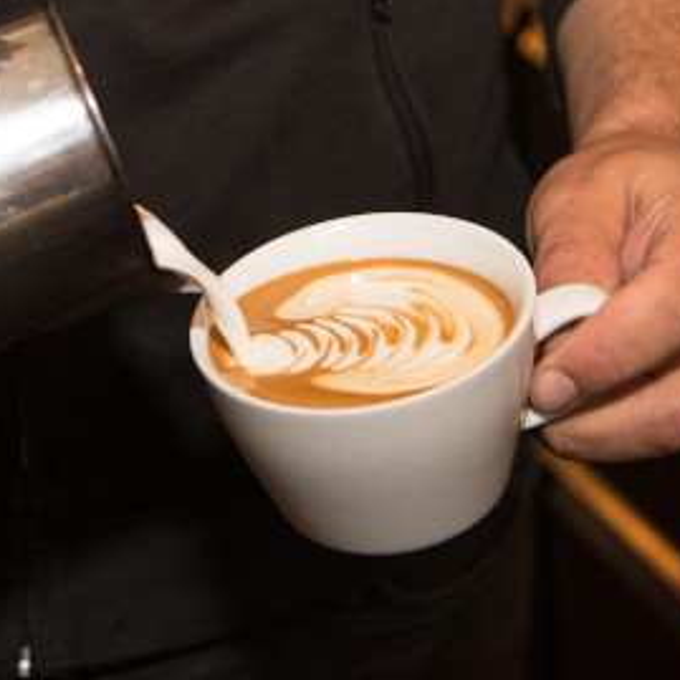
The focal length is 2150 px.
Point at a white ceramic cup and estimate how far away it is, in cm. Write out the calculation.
Pixel: (408, 436)
Edge pixels: (302, 532), (504, 238)
Apparent size = sqrt((504 - 302)^2 + (532 - 238)^2) = 357 px
Physical size: about 9.4 cm
Distance = focal length * physical size / apparent size = 2150 * 9.4 / 357 = 56.6 cm
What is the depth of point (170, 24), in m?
0.63
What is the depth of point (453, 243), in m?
0.62
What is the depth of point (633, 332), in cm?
56.8
